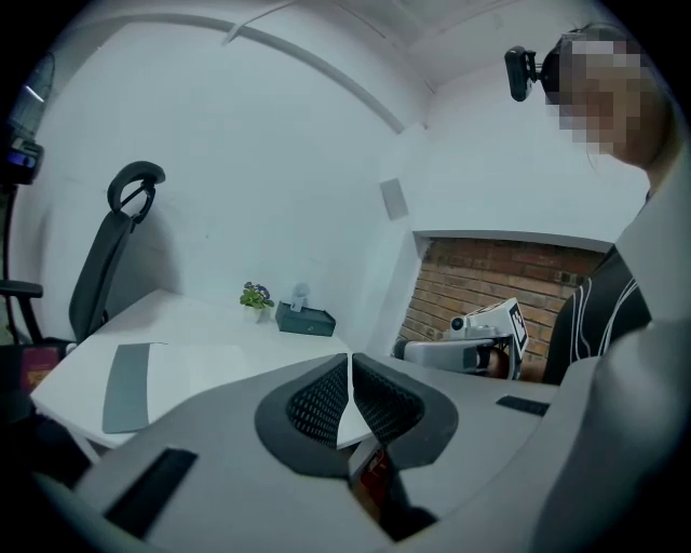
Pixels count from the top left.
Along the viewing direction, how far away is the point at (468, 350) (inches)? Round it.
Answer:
5 inches
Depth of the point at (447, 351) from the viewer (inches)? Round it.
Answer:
5 inches
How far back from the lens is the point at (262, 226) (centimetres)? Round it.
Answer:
60 centimetres
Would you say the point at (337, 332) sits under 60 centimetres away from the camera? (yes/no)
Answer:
no
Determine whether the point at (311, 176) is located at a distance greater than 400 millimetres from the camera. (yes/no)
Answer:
yes
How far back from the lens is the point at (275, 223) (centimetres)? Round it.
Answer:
63 centimetres
